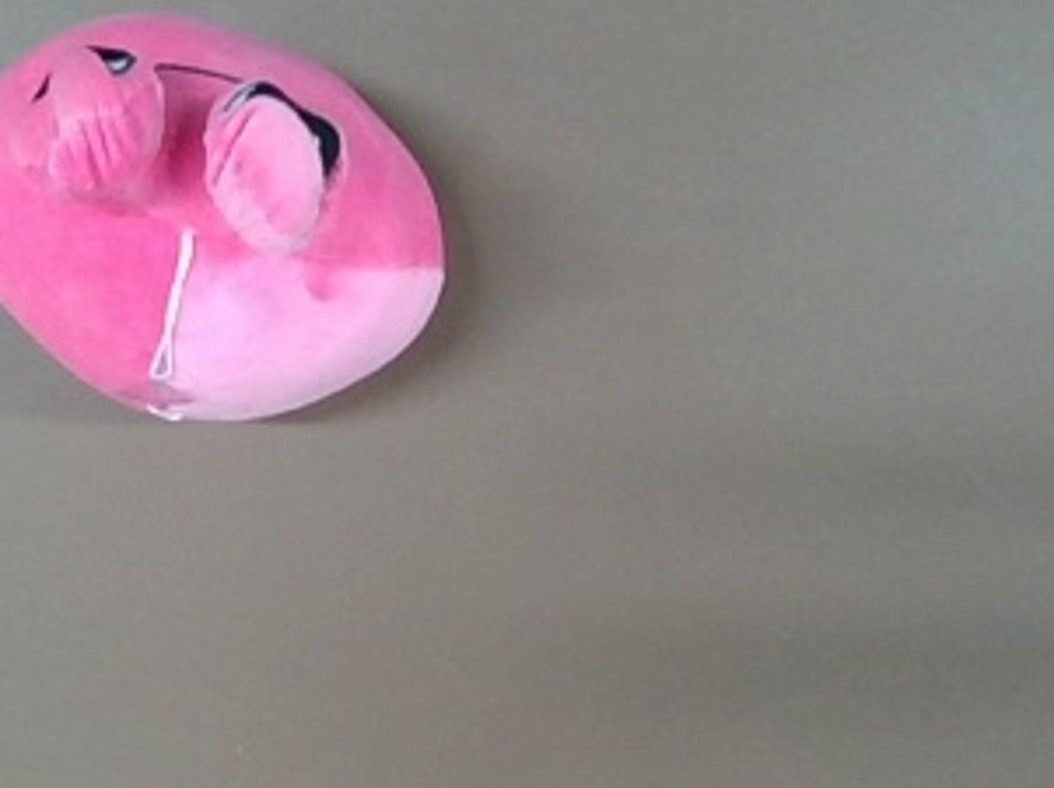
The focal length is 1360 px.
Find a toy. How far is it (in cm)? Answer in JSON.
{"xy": [194, 222], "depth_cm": 45.8}
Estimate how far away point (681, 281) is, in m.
0.594
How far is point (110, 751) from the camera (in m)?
0.636
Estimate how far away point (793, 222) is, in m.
0.588
